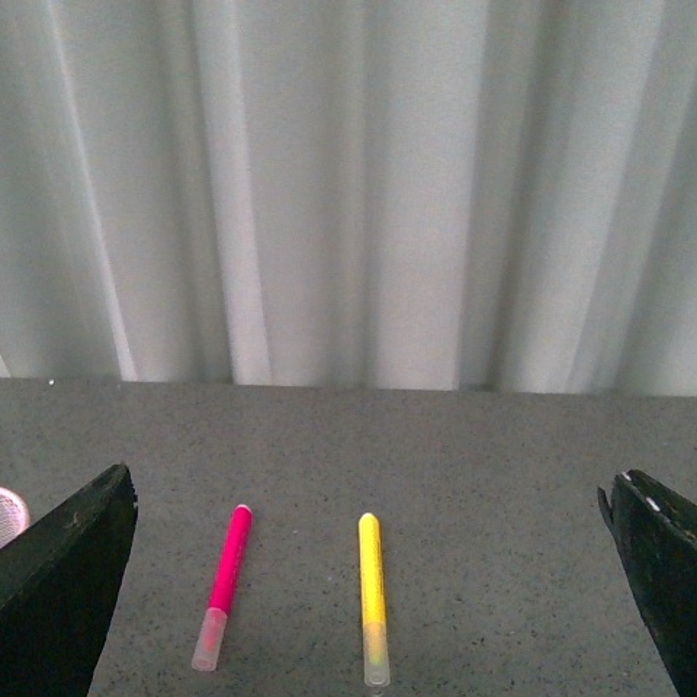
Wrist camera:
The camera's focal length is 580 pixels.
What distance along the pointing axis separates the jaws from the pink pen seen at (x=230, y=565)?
21.3 centimetres from the fingertips.
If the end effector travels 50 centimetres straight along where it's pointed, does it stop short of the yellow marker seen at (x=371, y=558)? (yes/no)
no
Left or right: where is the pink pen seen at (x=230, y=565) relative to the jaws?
Confirmed: left.
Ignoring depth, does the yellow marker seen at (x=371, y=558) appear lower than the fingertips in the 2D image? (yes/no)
Yes.
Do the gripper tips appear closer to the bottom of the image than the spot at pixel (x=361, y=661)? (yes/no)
No.
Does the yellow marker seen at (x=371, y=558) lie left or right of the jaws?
My answer: right.
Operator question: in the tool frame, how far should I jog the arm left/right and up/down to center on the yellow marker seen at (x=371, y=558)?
Move 3.2 centimetres to the right and 27.1 centimetres down.
